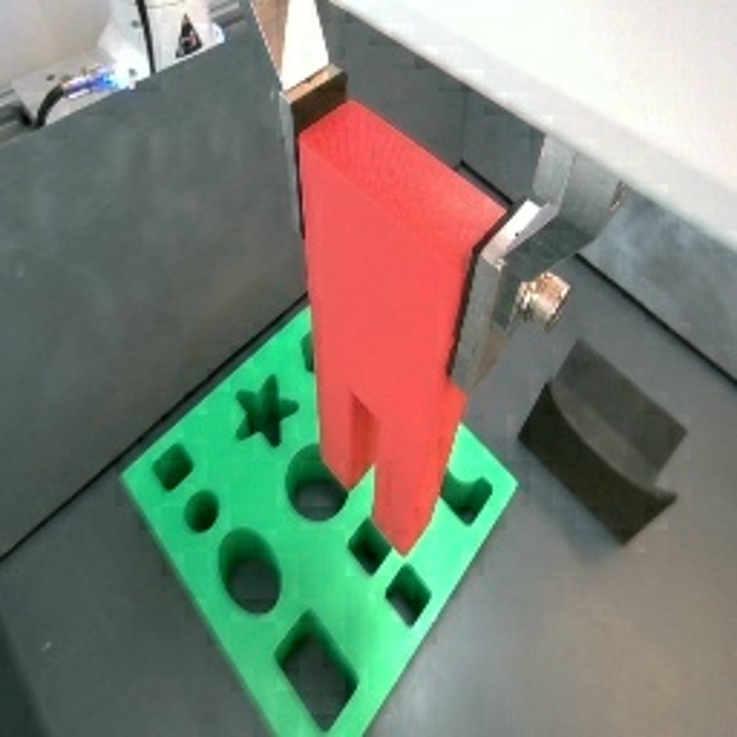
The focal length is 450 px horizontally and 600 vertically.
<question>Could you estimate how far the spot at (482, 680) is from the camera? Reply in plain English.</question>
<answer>The camera's distance to the spot at (482, 680) comes out to 0.352 m.</answer>
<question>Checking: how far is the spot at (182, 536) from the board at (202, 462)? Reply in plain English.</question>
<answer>Straight-line distance, the spot at (182, 536) to the board at (202, 462): 0.048 m.</answer>
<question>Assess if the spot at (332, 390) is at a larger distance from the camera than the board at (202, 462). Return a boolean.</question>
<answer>false</answer>
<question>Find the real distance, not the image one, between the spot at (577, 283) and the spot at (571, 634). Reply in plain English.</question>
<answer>The 3D distance between the spot at (577, 283) and the spot at (571, 634) comes to 0.329 m.</answer>
